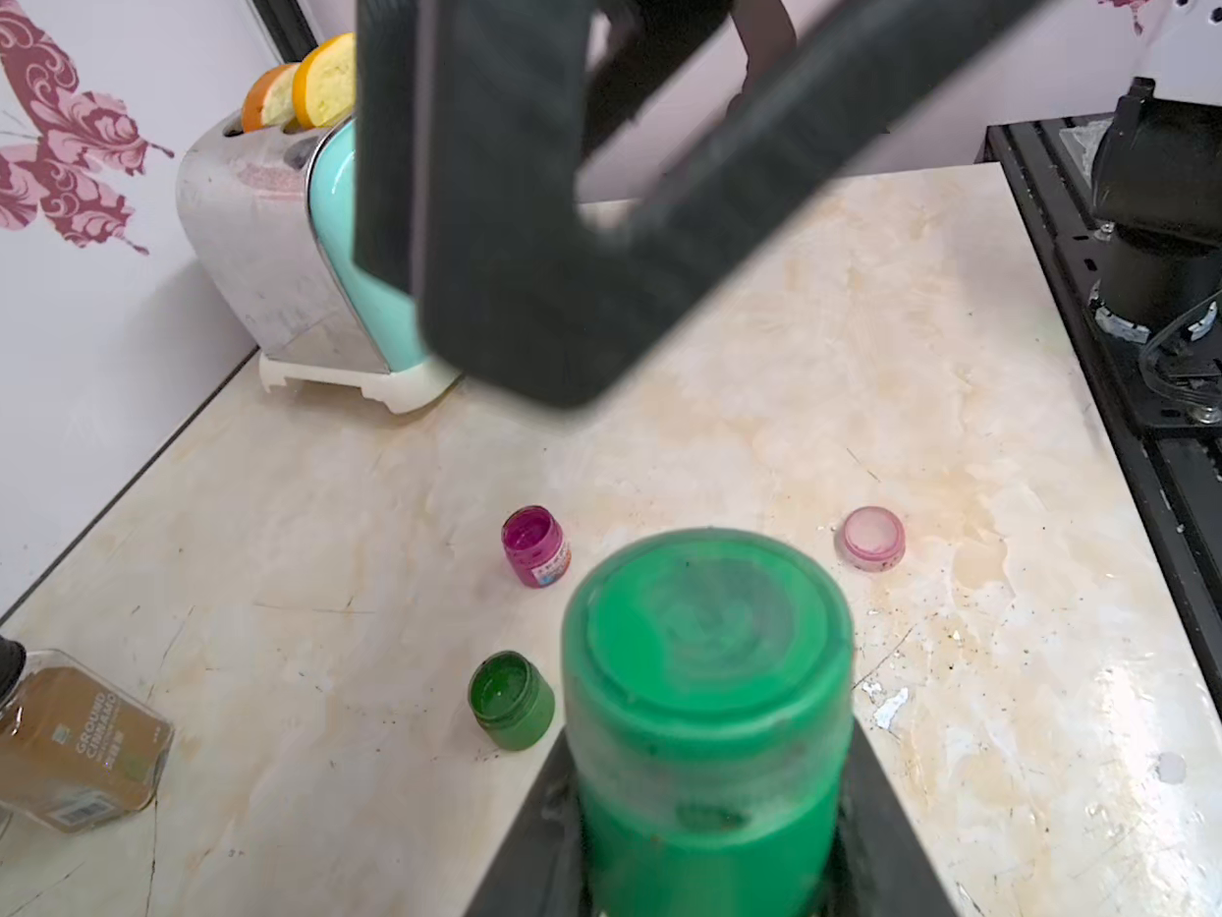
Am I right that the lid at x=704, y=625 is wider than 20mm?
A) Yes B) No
A
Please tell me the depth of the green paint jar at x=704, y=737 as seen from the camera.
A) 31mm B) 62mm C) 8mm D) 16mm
B
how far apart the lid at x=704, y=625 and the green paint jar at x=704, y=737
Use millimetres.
11mm
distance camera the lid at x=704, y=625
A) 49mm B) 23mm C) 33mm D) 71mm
D
